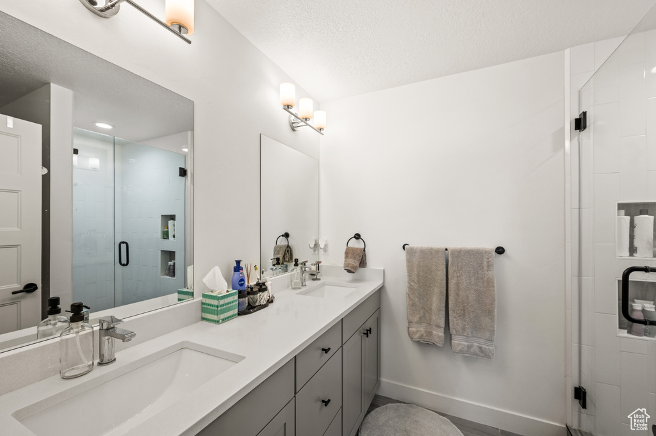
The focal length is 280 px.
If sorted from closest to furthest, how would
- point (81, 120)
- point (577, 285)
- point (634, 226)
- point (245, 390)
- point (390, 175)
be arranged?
point (245, 390) < point (81, 120) < point (634, 226) < point (577, 285) < point (390, 175)

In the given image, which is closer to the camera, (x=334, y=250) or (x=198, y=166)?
(x=198, y=166)

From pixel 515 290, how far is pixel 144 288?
2.09m

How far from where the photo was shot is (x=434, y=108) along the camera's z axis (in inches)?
81.2

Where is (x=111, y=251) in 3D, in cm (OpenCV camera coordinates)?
(-77, 12, 99)

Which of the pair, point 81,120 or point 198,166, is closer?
point 81,120

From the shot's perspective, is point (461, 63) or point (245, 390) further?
point (461, 63)

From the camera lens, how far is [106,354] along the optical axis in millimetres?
890

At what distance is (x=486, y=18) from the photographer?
1.46 m

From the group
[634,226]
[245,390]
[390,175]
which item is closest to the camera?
[245,390]

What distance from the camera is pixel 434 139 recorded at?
80.9 inches

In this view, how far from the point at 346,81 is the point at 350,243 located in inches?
49.6

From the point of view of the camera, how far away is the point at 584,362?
1.59 metres

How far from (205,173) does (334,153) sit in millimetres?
1266

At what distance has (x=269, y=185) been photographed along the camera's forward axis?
1.82 meters

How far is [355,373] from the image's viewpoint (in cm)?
165

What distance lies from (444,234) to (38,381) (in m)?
2.08

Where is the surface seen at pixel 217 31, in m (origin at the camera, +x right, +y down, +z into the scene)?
(-0.57, -0.96, 1.43)

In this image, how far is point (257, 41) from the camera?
1.66 metres

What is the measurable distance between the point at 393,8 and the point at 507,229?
1.49 meters

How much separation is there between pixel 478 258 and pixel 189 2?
6.59 ft

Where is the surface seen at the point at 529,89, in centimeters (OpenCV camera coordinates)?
(131, -83, 181)

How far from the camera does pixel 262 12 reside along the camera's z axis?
142 cm
